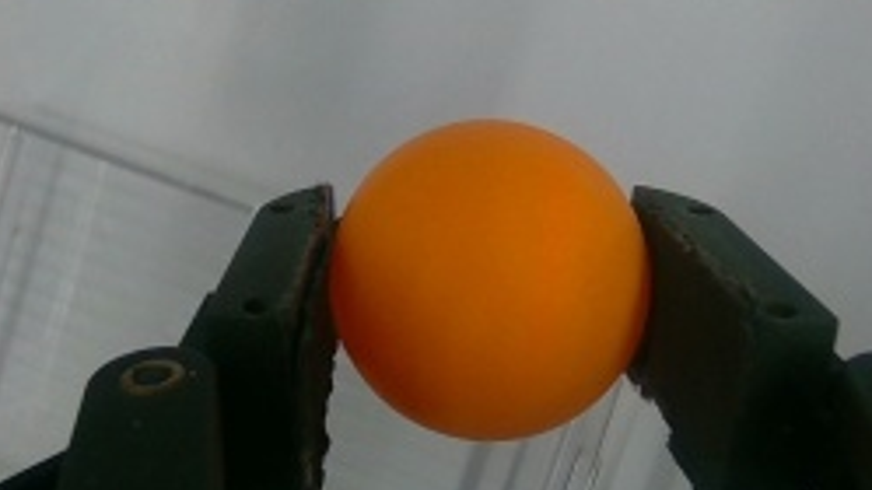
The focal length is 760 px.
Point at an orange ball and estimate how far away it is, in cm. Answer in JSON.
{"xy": [492, 260], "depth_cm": 7.6}
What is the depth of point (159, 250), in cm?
31.1
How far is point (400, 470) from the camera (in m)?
0.29
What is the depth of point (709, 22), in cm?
26.4
